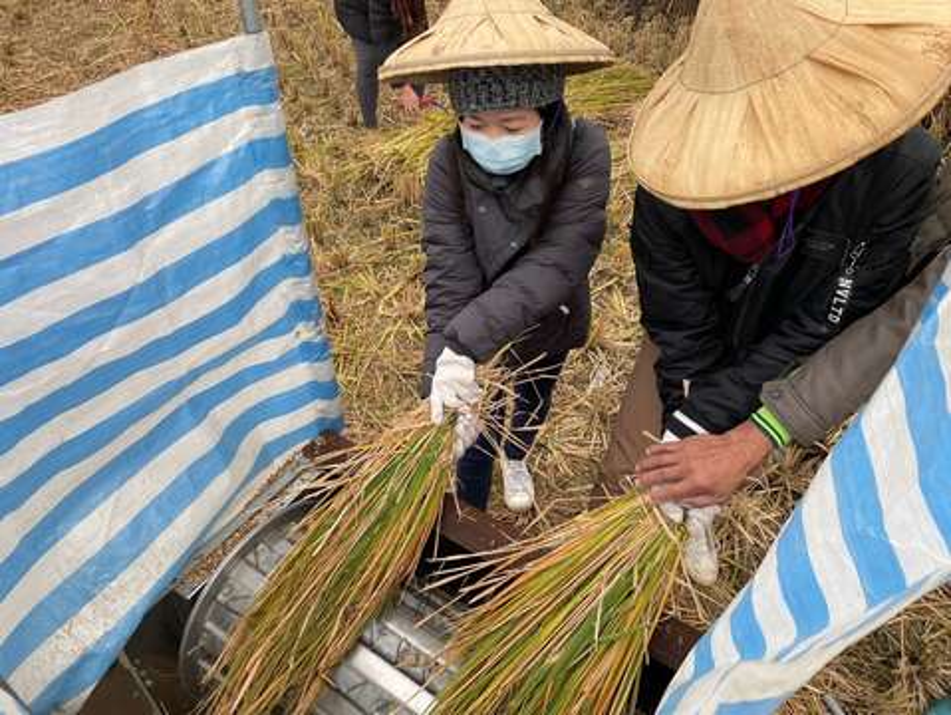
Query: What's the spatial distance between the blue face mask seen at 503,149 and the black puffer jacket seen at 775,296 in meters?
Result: 0.61 m
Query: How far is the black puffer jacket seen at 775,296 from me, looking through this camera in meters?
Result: 2.20 m
